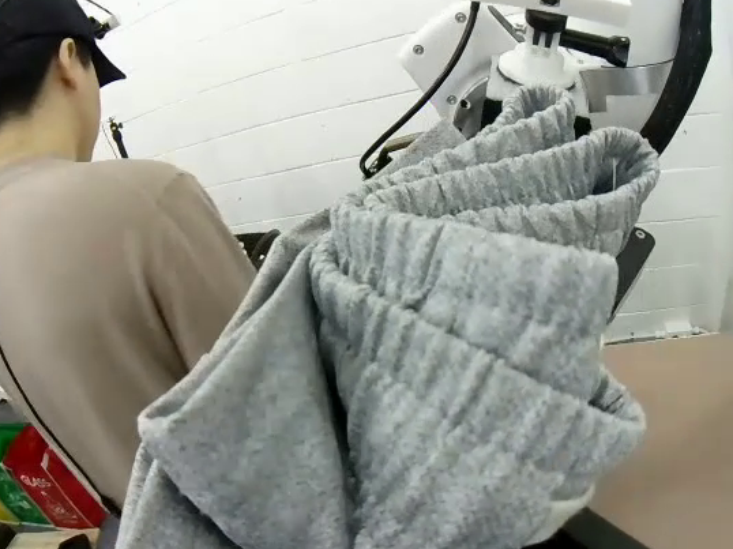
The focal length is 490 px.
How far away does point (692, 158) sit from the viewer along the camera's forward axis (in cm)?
141.3

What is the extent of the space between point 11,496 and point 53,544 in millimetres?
291

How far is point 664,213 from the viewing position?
60.72 inches

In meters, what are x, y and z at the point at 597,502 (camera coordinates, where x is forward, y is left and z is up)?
(0.542, -0.301, -0.292)

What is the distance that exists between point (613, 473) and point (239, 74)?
173.1 cm

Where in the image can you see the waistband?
(459, 330)

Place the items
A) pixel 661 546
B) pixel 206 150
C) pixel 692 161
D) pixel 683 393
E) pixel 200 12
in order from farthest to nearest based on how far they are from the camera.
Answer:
pixel 206 150, pixel 200 12, pixel 692 161, pixel 683 393, pixel 661 546

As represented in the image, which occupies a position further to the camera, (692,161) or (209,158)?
(209,158)

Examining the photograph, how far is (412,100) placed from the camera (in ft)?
5.358

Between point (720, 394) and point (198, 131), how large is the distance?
1.904 m

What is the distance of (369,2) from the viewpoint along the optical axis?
1.504m

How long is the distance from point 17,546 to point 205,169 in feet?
6.519

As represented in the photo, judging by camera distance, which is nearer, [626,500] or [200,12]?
[626,500]

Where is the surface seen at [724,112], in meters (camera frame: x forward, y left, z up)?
(1.291, -1.214, 0.548)

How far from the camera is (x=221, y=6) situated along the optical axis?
5.202 ft

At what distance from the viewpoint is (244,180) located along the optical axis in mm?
1915

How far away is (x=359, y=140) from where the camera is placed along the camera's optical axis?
1.741 m

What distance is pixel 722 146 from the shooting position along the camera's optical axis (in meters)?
1.351
